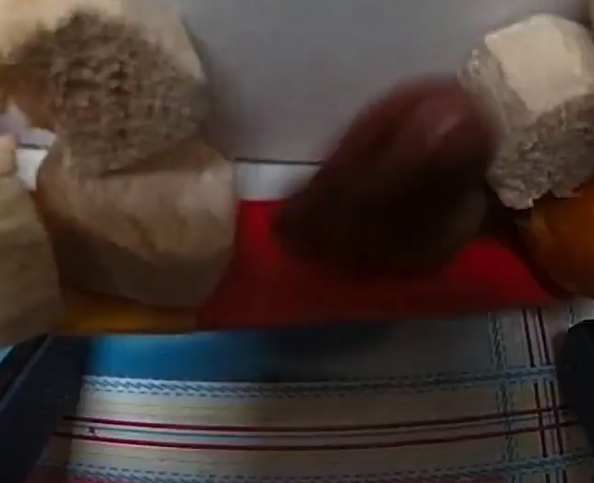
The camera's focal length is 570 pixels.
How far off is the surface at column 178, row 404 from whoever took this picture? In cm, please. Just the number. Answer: 11
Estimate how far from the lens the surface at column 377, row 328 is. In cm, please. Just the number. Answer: 12
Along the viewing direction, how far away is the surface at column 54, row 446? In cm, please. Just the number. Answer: 10
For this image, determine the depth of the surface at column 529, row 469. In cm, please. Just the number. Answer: 10
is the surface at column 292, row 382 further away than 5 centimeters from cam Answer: Yes
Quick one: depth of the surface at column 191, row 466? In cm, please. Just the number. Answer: 10
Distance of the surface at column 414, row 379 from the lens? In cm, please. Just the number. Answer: 11
